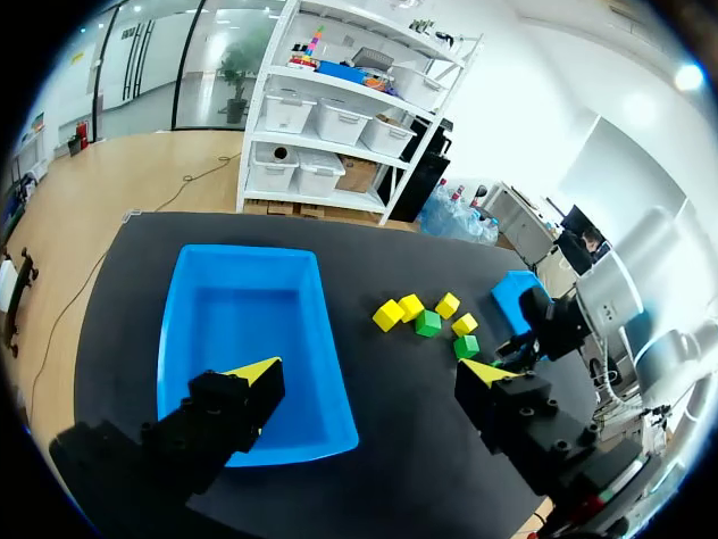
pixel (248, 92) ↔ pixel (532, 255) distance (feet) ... 12.2
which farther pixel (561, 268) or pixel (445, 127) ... pixel (445, 127)
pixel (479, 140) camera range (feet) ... 6.2
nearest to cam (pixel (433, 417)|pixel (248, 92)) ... pixel (433, 417)
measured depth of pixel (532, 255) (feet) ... 7.5
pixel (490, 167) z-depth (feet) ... 7.1
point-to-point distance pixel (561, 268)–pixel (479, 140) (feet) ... 4.7
